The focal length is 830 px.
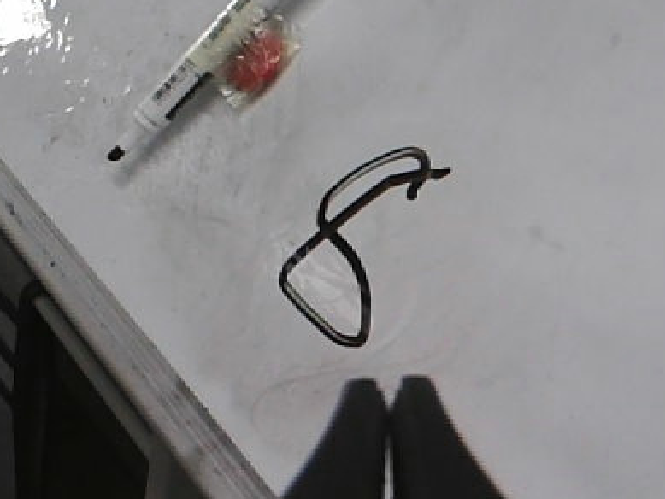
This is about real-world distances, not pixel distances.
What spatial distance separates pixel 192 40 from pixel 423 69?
128mm

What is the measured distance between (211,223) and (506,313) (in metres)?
0.14

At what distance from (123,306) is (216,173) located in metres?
0.07

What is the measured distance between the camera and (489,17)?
1.066ft

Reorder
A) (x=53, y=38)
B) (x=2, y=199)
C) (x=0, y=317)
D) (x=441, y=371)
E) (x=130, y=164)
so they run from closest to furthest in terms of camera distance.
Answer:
(x=441, y=371), (x=130, y=164), (x=2, y=199), (x=53, y=38), (x=0, y=317)

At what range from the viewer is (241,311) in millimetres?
336

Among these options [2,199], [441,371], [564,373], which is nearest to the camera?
[564,373]

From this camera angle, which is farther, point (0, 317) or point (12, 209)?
point (0, 317)

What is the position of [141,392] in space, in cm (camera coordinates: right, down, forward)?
(-7.5, 5.6, 33.9)

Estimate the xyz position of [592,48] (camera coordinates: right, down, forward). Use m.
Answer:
(0.095, -0.074, 0.299)

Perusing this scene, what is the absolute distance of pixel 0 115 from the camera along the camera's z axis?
451 mm

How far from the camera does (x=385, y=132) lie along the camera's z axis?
1.088 feet

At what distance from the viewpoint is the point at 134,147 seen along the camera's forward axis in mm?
397

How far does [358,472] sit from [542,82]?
24.5cm

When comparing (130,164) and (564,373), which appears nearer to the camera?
(564,373)

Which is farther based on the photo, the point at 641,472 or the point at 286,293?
the point at 286,293

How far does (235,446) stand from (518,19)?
19.5cm

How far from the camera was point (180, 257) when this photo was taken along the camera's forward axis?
361mm

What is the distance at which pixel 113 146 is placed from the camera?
1.323 feet

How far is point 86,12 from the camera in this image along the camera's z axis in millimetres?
447

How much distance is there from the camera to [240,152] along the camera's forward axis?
0.36 metres

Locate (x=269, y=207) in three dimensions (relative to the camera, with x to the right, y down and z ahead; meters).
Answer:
(-0.026, -0.017, 0.347)

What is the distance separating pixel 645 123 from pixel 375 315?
0.12 metres
